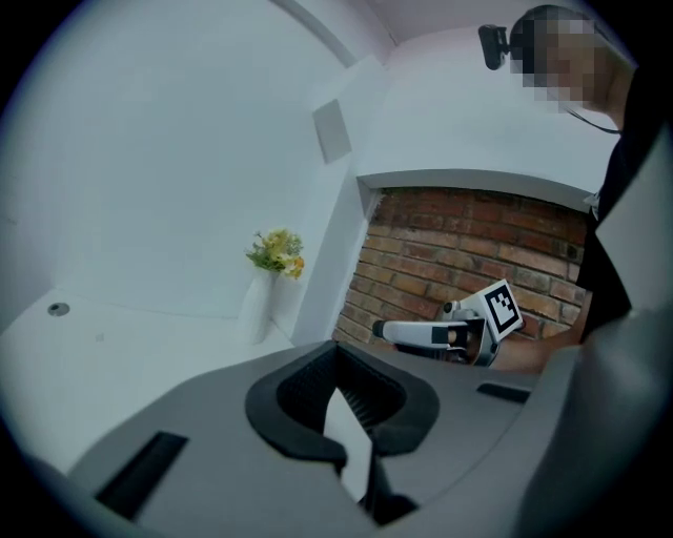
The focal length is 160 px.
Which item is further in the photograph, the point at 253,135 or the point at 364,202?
the point at 364,202

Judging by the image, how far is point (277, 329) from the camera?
22.09 inches

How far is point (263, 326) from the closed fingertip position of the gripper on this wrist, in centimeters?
41.4

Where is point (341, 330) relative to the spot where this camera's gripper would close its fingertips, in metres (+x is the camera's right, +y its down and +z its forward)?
(0.011, 0.207, 0.523)

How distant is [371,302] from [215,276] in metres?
0.54

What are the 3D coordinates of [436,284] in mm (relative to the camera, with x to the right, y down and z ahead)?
(312, 51, 446)

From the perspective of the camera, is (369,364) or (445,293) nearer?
(369,364)

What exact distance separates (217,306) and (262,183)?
0.44m

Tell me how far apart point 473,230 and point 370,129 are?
1.862 feet

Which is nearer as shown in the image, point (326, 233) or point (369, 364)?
point (369, 364)

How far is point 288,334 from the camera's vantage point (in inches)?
21.31

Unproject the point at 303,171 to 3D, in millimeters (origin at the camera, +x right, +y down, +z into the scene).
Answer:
(-129, -373, 552)

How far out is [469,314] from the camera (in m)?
0.16

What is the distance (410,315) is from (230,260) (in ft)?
2.00

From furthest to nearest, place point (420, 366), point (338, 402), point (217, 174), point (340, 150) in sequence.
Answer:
point (340, 150), point (217, 174), point (338, 402), point (420, 366)

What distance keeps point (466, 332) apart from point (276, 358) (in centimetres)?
18.5

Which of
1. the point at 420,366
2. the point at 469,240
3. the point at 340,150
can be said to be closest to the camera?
the point at 420,366

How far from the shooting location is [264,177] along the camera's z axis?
46.0 cm

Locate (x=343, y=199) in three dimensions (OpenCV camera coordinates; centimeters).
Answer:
(2.4, -24.9, 54.5)

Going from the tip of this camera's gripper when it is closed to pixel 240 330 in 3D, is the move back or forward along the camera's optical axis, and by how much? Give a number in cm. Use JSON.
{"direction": "forward", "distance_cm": 30.2}

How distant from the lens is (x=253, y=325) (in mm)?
414

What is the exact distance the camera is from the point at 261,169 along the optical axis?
445 millimetres

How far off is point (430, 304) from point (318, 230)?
0.45 meters

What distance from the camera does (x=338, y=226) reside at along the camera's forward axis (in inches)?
22.05

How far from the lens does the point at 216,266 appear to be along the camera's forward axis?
16.82 inches

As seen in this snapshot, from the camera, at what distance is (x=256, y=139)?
1.299 feet

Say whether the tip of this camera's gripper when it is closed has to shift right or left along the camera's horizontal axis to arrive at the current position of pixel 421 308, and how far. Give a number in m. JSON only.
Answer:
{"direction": "right", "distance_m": 0.259}
